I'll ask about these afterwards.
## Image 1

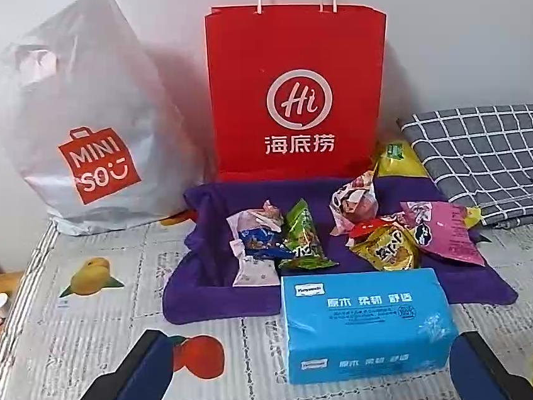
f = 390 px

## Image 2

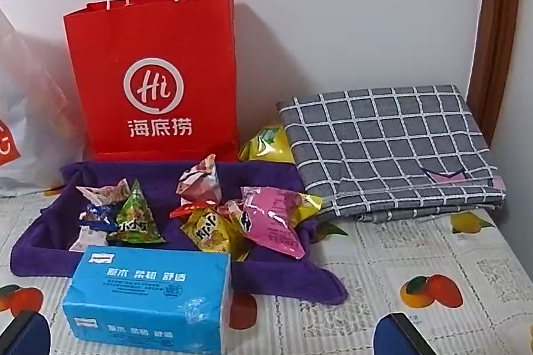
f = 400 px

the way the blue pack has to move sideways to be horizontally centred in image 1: left.
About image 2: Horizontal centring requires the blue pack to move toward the right.
